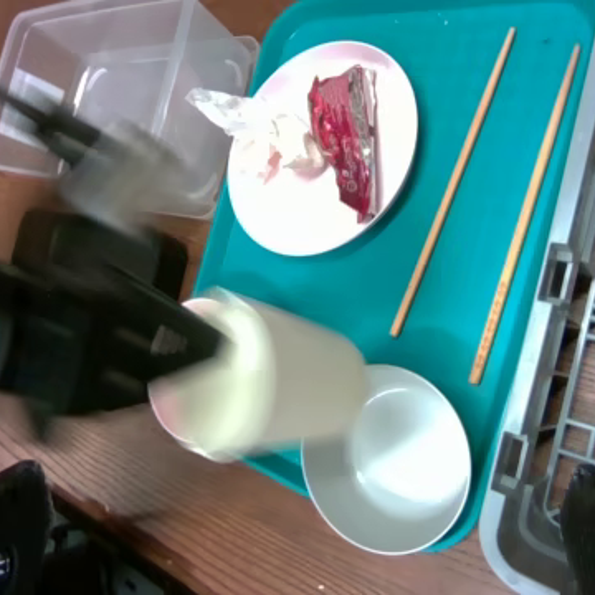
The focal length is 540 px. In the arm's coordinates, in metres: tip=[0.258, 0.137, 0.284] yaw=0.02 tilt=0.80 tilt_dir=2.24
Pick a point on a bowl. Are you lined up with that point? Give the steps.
Bowl: at (387, 476)
Where the gripper would land if it went straight down: (519, 430)
Offset right in the picture ≈ -0.111 m
Offset up in the picture ≈ -0.043 m
Picture right, in the arm's axes = (cos(yaw), sin(yaw)) = (cos(0.02), sin(0.02)) = (1.000, 0.020)
Picture up, in the arm's axes = (-sin(yaw), cos(yaw)) = (-0.020, 1.000)
Move = offset right * picture right + offset up * picture up = -0.111 * (1.000, 0.020) + (-0.043) * (-0.020, 1.000) = (-0.110, -0.045) m
Goal = tip + move = (0.258, 0.137) + (-0.110, -0.045) = (0.148, 0.092) m
Length of the move = sqrt((-0.110)^2 + (-0.045)^2) = 0.119 m
Lined up (within 0.02 m)? 0.119 >= 0.02, so no
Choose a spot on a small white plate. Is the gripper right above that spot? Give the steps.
Small white plate: at (293, 214)
Where the gripper would land if it went straight down: (519, 430)
Offset right in the picture ≈ -0.196 m
Offset up in the picture ≈ 0.172 m
Picture right, in the arm's axes = (cos(yaw), sin(yaw)) = (cos(0.02), sin(0.02)) = (1.000, 0.020)
Picture up, in the arm's axes = (-sin(yaw), cos(yaw)) = (-0.020, 1.000)
Move = offset right * picture right + offset up * picture up = -0.196 * (1.000, 0.020) + 0.172 * (-0.020, 1.000) = (-0.199, 0.168) m
Goal = tip + move = (0.258, 0.137) + (-0.199, 0.168) = (0.059, 0.305) m
Length of the move = sqrt((-0.199)^2 + 0.168^2) = 0.260 m
Lined up (within 0.02 m)? 0.260 >= 0.02, so no
